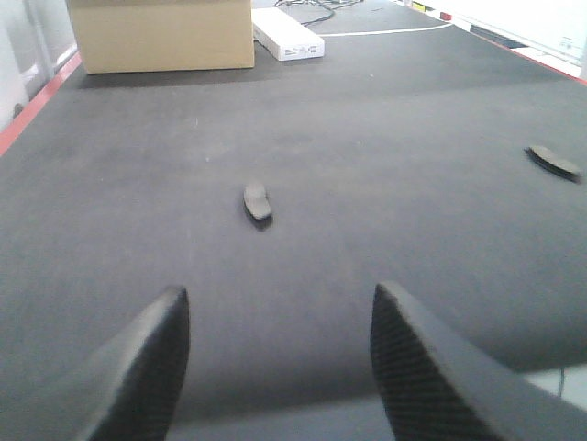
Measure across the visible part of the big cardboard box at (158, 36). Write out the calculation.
Real span ≈ 44.4 cm
Endpoints: (76, 36), (252, 36)
Apparent span = 252 - 76 = 176 px
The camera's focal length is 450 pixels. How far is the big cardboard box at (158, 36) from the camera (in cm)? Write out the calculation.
Distance = focal length * real span / apparent span = 450 * 44.4 / 176 = 113.5 cm
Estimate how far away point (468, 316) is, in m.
0.47
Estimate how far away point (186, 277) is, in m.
0.53
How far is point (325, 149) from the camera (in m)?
0.81
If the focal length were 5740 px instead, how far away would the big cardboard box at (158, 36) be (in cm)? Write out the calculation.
Distance = focal length * real span / apparent span = 5740 * 44.4 / 176 = 1448.0 cm
